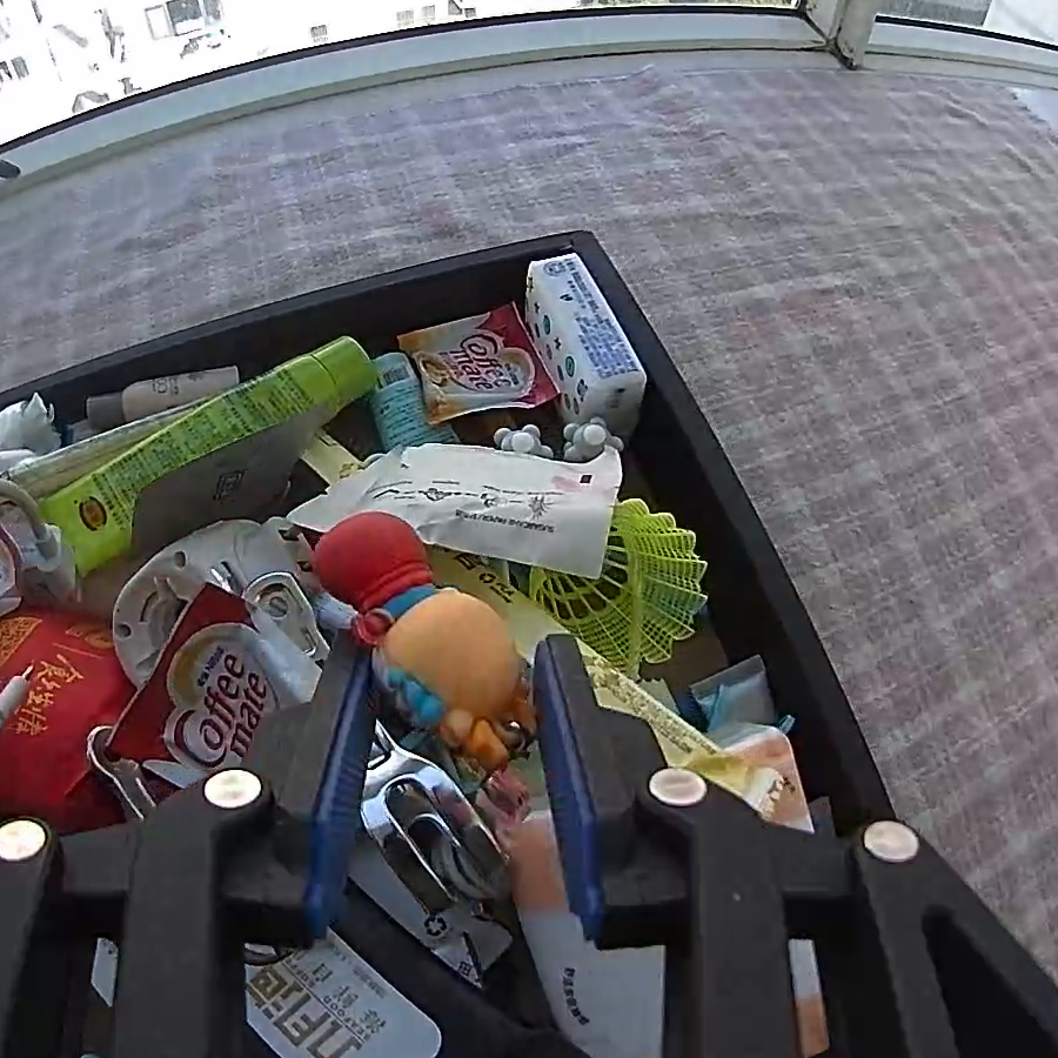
Operator: Which side of the tissue pack, right or left, should a spoon go if it must sit between the tissue pack and the red packet at [26, 723] in the picture?
Robot: Left
Operator: Left or right: which direction should I push the red packet at [26, 723] to close its gap with the photo's centre line?
Robot: Right
Operator: If I flick the black tray at [688, 410] sideways toward whichever left-or-right border of the image is closest, does it go left or right?
Robot: Right
Operator: Suppose two copies of the black tray at [688, 410] slid sideways at the same speed in opposite directions. Which way, left or right, is the one that exits the photo last going?
Robot: Left
